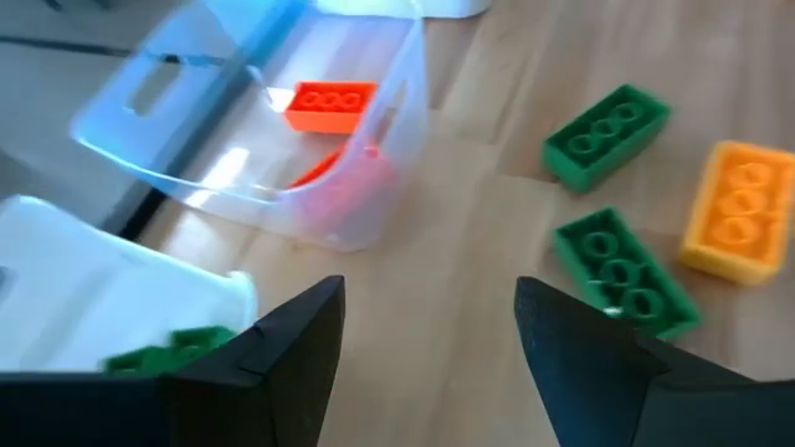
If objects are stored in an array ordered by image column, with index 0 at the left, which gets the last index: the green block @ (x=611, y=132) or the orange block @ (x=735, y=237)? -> the orange block
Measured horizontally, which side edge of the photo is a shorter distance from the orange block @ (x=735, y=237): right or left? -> right
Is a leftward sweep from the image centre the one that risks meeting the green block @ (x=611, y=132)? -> no
